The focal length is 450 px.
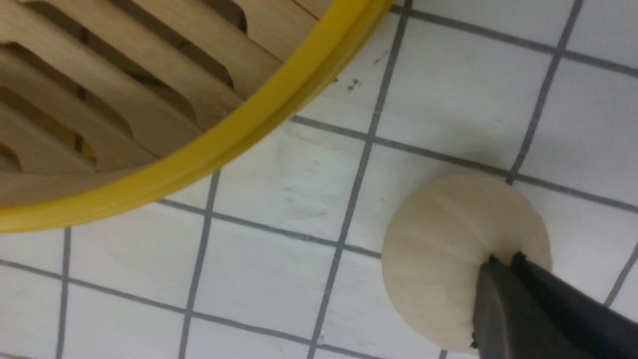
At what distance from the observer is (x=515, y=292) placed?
0.094 meters

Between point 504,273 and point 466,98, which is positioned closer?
point 504,273

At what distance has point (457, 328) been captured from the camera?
0.128m

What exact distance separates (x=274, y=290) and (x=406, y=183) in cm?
7.0

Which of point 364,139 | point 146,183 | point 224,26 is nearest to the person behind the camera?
point 146,183

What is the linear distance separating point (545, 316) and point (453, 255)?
0.041 m

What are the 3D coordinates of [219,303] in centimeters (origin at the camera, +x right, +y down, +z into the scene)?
(-4.6, 4.8, 18.9)

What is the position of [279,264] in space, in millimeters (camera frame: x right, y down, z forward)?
(-19, 31, 181)

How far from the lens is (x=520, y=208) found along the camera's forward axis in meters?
0.130

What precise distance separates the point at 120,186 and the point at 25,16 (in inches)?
2.79

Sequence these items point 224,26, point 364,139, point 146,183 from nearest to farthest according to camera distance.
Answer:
1. point 146,183
2. point 224,26
3. point 364,139

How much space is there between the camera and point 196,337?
0.639 ft

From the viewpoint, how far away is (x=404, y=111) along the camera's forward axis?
6.26 inches

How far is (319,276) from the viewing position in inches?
7.12

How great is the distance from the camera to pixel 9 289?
0.200 meters

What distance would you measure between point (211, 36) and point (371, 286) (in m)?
0.109

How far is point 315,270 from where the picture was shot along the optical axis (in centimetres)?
18.0

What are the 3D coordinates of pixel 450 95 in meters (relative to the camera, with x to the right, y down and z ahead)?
(0.042, -0.032, 0.156)

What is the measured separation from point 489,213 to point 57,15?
0.459 feet

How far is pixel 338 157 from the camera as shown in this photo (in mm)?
166

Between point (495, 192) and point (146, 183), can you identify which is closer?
point (146, 183)

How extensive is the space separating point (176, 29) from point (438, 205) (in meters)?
0.090
